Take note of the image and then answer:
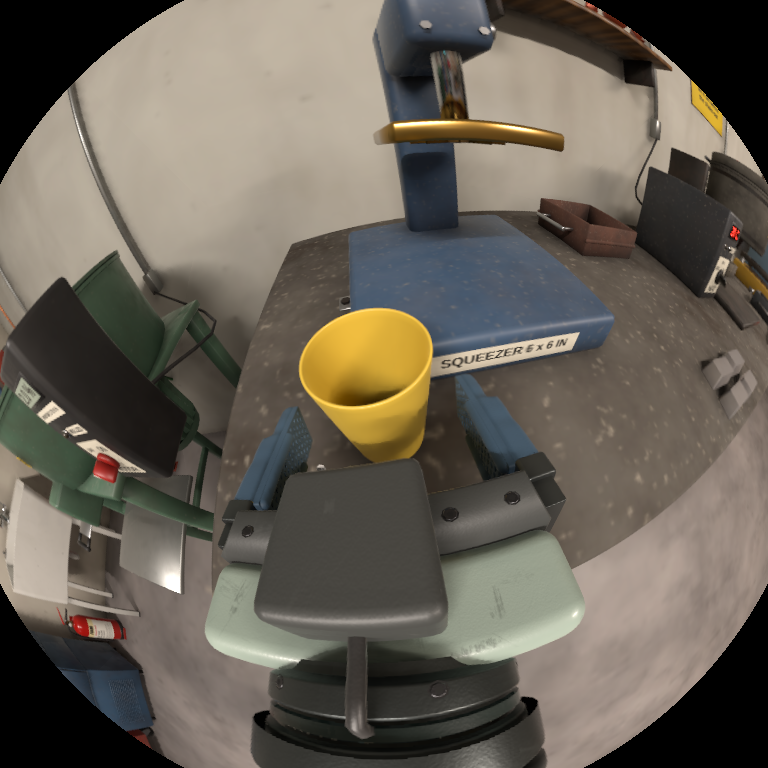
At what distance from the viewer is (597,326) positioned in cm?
19.7

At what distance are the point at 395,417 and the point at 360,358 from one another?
0.230 ft

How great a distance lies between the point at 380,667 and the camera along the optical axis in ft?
0.09

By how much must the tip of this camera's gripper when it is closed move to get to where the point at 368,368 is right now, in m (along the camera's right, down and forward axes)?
(-0.009, -0.028, 0.039)

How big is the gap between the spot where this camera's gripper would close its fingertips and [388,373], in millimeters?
50

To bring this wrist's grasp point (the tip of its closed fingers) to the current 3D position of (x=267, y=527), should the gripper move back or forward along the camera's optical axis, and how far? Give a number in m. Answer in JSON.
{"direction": "back", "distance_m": 0.092}

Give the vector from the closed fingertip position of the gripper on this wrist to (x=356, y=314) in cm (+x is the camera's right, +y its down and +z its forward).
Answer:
(-1.5, -6.0, 0.4)

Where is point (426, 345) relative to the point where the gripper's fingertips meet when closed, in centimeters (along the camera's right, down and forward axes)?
(2.6, -3.8, -1.5)

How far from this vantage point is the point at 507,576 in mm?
41

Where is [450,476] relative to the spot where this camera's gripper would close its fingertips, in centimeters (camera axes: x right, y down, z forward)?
(5.4, 5.4, 2.9)

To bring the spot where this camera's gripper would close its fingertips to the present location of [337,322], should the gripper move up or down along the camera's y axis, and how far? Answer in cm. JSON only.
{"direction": "up", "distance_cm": 5.5}

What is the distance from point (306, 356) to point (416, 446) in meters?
0.10

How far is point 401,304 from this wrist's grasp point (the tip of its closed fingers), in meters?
0.12

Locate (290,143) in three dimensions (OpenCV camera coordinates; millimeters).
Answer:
(-217, -557, 393)

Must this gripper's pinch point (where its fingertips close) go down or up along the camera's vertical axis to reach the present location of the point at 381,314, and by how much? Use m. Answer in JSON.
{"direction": "up", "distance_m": 0.060}

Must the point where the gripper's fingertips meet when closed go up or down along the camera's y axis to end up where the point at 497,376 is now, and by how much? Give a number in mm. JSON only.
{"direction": "up", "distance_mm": 23}

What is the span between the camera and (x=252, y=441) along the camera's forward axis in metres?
0.23

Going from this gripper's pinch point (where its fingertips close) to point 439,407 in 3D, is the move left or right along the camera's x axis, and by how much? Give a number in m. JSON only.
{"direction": "right", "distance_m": 0.051}

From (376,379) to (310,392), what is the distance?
0.283ft

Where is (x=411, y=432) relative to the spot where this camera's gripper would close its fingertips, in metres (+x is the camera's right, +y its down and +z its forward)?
(0.020, 0.014, 0.003)
